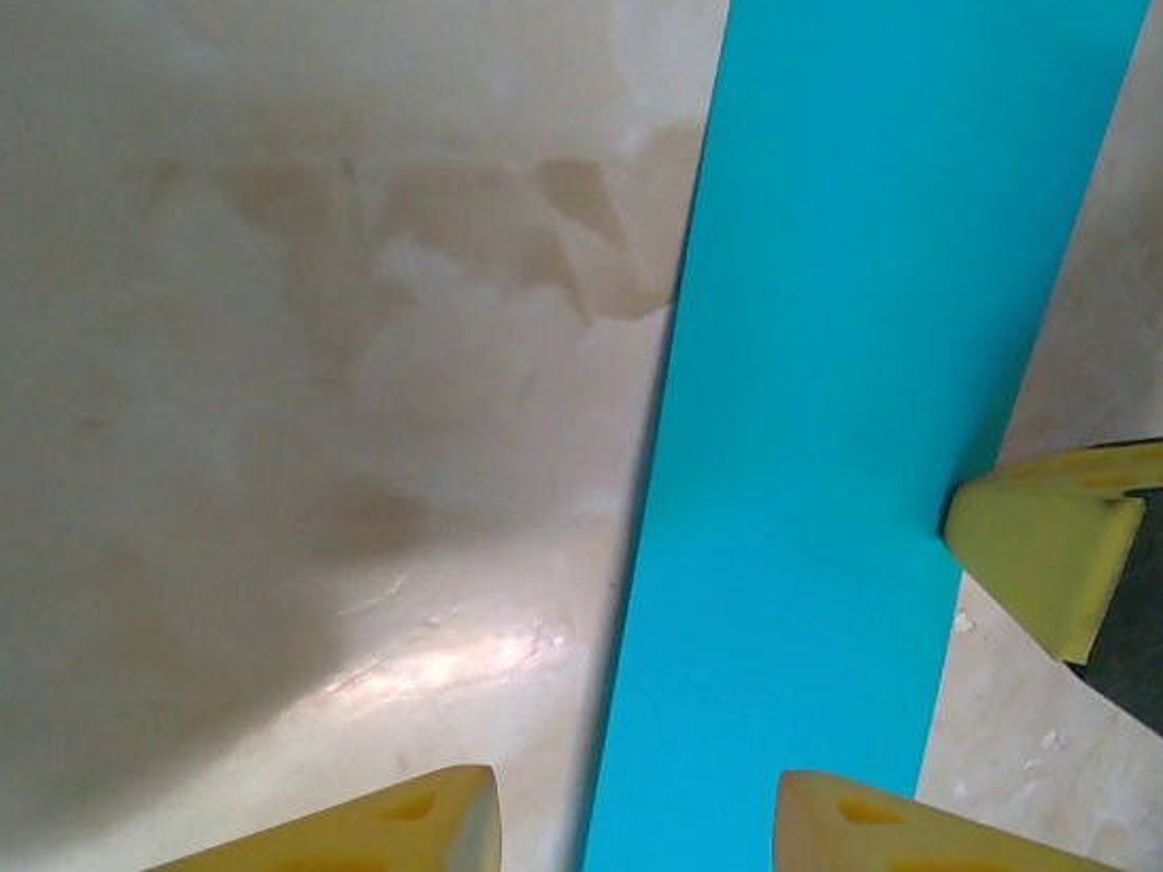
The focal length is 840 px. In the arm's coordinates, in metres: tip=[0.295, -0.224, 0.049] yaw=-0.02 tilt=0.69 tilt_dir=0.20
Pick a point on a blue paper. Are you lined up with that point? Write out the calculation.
Blue paper: pixel (906, 135)
Going straight down, the gripper lands at: (484, 684)
Gap right in the image ≈ 0.081 m
Gap up in the image ≈ 0.078 m
Image right, in the arm's axes = (cos(yaw), sin(yaw)) = (cos(-0.02), sin(-0.02)) = (1.000, -0.020)
Image up, in the arm's axes = (-sin(yaw), cos(yaw)) = (0.020, 1.000)
Move = gap right · image right + gap up · image up = 0.081 · (1.000, -0.020) + 0.078 · (0.020, 1.000) = (0.083, 0.076) m
New position = tip + move = (0.295, -0.224) + (0.083, 0.076) = (0.378, -0.148) m
Length of the move = √(0.083² + 0.076²) = 0.113 m
Lined up (within 0.02 m)? 0.113 ≥ 0.02, so no
